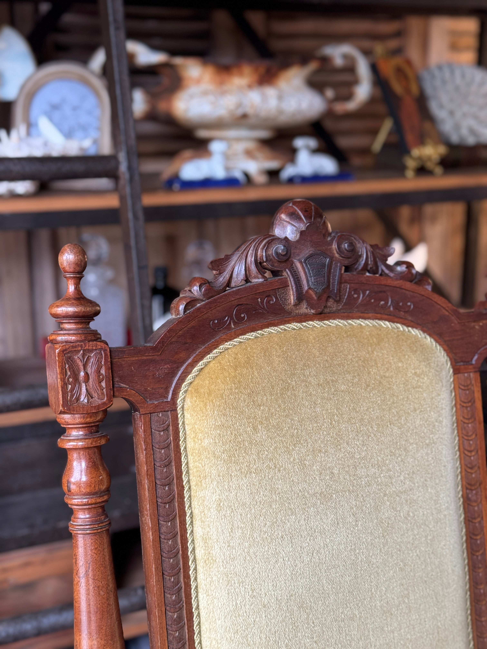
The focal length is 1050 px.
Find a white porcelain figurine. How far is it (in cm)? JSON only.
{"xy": [211, 165], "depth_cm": 205.1}
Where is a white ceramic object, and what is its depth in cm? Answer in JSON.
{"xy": [244, 99], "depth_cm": 207.2}
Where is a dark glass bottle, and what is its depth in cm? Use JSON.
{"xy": [161, 294], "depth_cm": 223.7}
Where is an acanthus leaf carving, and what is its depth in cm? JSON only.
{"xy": [297, 260], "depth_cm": 130.8}
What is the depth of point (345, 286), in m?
1.337
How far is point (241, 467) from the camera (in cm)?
128.4
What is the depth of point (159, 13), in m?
2.385
